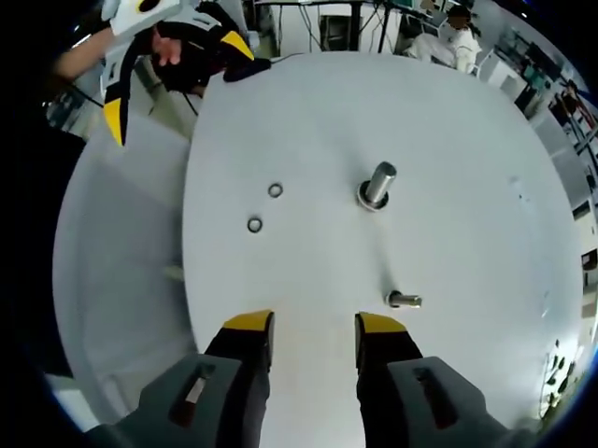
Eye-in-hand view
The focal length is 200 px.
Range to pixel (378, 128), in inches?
9.9 inches.
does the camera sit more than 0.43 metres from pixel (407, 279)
No.
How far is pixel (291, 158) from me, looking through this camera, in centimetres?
23.9 centimetres.
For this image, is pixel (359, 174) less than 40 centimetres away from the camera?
Yes.
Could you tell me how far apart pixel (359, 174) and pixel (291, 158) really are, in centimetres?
8.5 centimetres.
